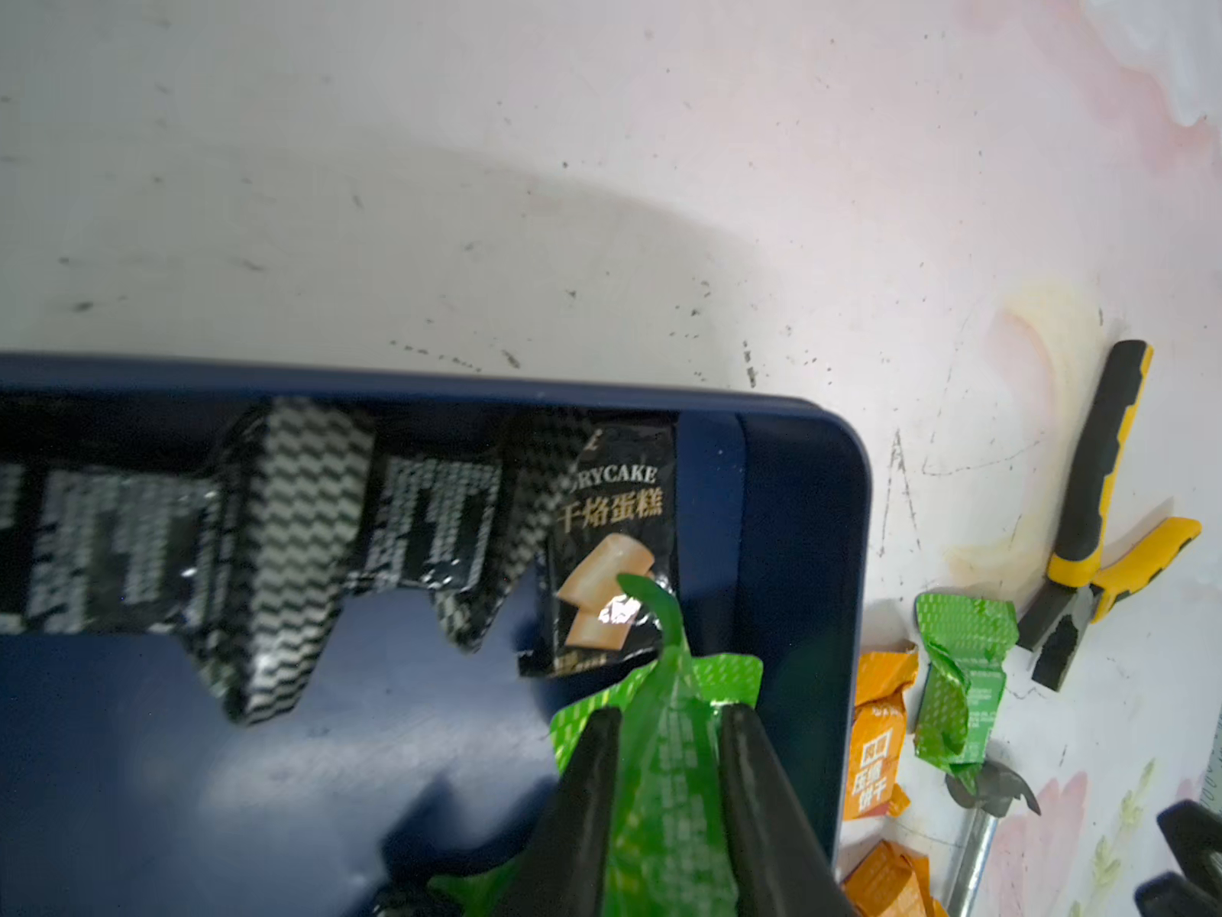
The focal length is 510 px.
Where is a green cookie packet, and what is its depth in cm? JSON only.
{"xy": [967, 628], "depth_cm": 24.4}
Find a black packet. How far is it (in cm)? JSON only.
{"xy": [611, 536], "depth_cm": 14.4}
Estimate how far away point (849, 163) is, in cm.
18.5
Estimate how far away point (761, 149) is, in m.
0.168
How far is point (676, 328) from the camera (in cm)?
16.3
